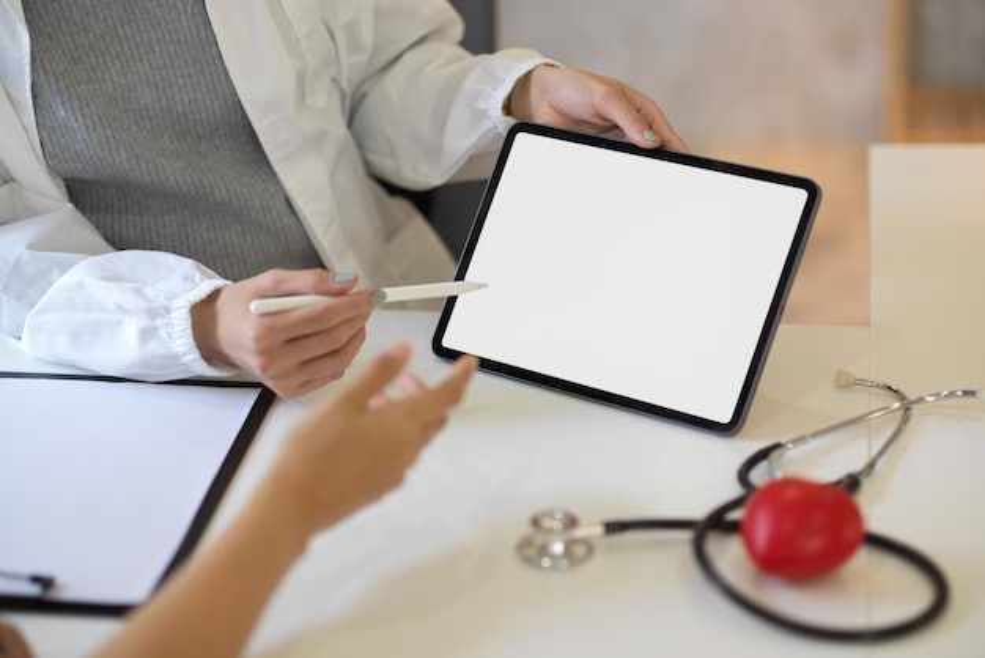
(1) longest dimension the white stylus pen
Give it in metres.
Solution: About 0.17 metres, I think.
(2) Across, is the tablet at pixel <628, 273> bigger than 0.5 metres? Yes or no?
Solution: no
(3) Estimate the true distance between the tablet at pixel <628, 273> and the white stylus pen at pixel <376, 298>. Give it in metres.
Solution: It comes to 0.19 metres.
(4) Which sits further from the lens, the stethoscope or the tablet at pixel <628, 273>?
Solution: The tablet is further.
